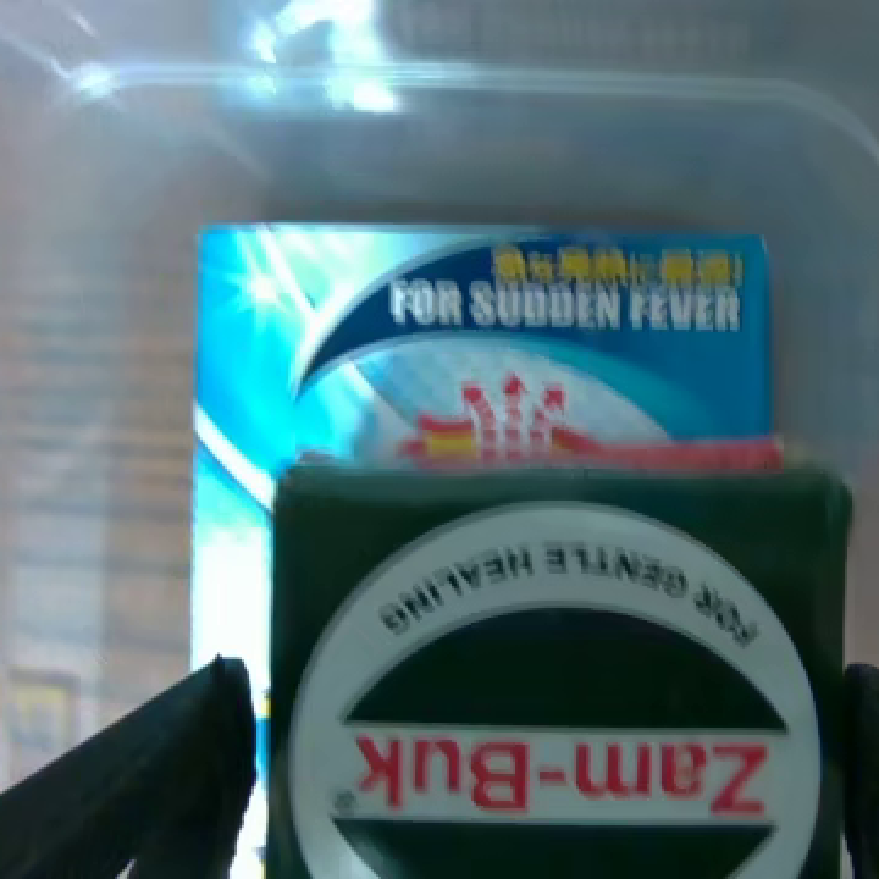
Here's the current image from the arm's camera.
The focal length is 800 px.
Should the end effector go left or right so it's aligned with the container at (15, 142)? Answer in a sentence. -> To reach the container at (15, 142), the hand has to go left.
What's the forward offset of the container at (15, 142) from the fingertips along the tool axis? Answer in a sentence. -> Ignoring sideways offset, the container at (15, 142) is ahead of the fingertips along the tool axis by 0.109 meters.
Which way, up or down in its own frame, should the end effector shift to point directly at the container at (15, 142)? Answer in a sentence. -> For pointing at the container at (15, 142), the required vertical shift in the tool frame is up.
